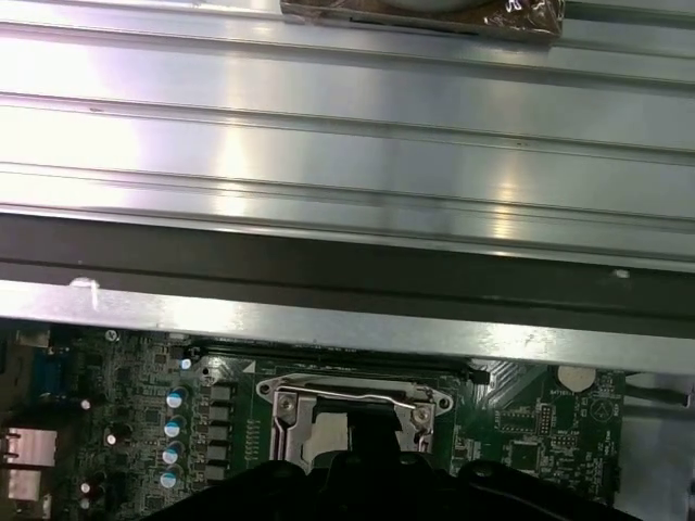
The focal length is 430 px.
<question>From the camera, how far is pixel (671, 441) in millimetres? Roughly is fine.</question>
<answer>246</answer>
<question>Give me the range from the camera to pixel (490, 147). Answer in millimetres. Roughly is fine.</question>
<answer>255</answer>
<question>How far from the camera would you say pixel (282, 79) is in millimetres? Roughly is fine.</question>
<answer>251</answer>
<question>Guess how far pixel (20, 276) is from the lens. Answer in millimetres. Roughly is fine.</question>
<answer>166</answer>
<question>Find the depth of pixel (629, 63). Answer in millimetres. Roughly is fine.</question>
<answer>252</answer>
<question>How far apart are pixel (671, 441) and pixel (364, 390) in real space, point to point in millimetres? Roughly is fine.</question>
<answer>184</answer>
<question>What depth would a depth sensor at the camera report for pixel (364, 390) in millimetres? Roughly is fine.</question>
<answer>227</answer>
